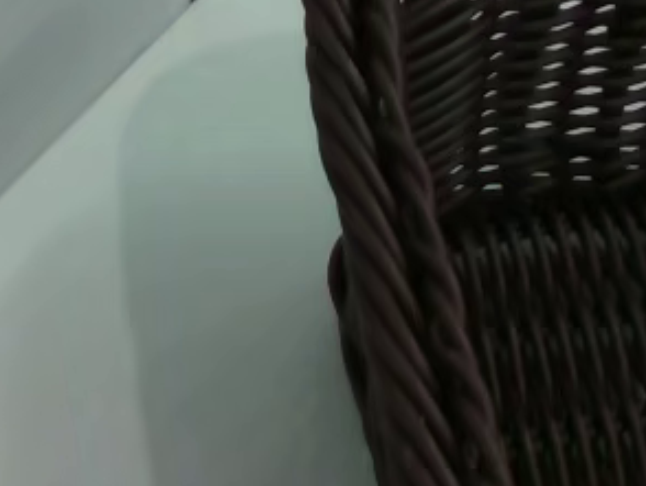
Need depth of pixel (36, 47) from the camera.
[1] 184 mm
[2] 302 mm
2

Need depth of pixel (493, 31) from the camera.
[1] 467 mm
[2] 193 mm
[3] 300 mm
3

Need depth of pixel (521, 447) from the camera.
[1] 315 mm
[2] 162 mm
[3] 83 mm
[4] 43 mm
1

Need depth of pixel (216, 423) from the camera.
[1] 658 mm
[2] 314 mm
2

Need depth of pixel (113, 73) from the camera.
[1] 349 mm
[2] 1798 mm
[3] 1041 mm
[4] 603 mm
1

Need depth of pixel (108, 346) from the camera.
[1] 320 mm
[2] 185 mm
1

